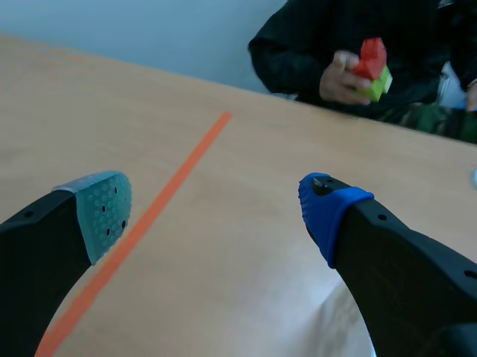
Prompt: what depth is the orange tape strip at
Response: 307 millimeters

